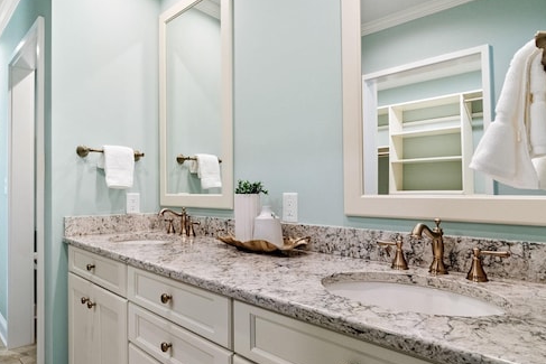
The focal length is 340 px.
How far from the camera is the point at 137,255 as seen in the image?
124cm

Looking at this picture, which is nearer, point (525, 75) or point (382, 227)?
point (525, 75)

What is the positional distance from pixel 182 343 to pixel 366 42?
1203 mm

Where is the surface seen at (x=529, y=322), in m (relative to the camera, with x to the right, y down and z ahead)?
(0.46, 0.25, 0.63)

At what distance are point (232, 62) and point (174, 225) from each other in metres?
1.00

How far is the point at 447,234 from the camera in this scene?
1057mm

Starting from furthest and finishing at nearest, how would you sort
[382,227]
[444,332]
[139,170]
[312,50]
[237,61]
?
1. [139,170]
2. [237,61]
3. [312,50]
4. [382,227]
5. [444,332]

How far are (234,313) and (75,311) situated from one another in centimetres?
123

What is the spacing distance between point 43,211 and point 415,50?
1924mm

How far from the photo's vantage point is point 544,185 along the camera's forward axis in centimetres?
92

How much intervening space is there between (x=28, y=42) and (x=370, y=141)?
2109mm

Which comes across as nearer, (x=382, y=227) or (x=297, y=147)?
(x=382, y=227)

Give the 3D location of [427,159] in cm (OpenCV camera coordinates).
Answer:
(50, -7, 114)

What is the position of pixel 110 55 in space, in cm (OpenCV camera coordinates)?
(-96, -74, 196)

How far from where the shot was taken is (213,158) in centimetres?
184

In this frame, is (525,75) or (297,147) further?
(297,147)

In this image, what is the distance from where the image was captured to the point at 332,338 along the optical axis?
0.67 meters

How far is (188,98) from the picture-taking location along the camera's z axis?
6.61 ft

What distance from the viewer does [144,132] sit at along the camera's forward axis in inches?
83.2

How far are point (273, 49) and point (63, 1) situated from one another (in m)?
1.21

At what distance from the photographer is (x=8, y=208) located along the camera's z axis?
237cm

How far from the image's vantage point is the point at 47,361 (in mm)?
1716

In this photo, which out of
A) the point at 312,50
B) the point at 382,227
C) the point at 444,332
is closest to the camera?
the point at 444,332
